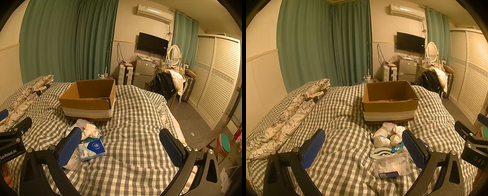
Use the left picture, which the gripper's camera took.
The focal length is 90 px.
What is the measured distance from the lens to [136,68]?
69.92 inches

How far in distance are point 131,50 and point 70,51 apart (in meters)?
1.41

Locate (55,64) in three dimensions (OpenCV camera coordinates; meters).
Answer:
(-1.127, -0.627, 1.222)

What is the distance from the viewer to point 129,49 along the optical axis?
6.260 feet

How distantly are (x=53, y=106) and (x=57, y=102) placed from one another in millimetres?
42

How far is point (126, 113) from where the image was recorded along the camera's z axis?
1.360ft

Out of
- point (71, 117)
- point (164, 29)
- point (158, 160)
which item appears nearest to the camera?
point (158, 160)

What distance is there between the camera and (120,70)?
1753 mm

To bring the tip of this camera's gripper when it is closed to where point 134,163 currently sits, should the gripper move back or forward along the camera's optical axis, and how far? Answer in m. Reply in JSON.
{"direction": "forward", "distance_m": 0.069}

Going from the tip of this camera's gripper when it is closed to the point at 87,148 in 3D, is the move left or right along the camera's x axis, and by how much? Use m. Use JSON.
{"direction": "left", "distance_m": 0.093}

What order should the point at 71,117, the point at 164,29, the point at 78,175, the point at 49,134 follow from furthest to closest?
the point at 164,29, the point at 71,117, the point at 49,134, the point at 78,175

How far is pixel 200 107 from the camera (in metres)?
1.72

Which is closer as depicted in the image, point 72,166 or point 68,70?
point 72,166

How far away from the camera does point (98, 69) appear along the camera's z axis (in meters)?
2.21

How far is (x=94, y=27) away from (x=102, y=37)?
13.12 inches

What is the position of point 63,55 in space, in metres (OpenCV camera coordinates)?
(-1.141, -0.919, 1.455)

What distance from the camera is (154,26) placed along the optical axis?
5.188ft

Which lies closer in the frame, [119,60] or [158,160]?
[158,160]

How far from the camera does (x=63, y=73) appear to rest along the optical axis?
159.9 cm

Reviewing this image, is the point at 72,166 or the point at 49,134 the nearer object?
the point at 72,166

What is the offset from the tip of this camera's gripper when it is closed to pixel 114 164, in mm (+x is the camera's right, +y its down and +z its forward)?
(-16, 118, 61)

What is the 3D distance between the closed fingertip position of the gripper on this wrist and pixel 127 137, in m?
0.19

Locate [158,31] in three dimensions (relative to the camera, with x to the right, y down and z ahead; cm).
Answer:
(90.8, -167.9, 162.9)

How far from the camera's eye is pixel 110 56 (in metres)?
2.02

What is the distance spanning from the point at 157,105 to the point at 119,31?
6.576 feet

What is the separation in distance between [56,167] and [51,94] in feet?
1.80

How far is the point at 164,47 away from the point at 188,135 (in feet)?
6.47
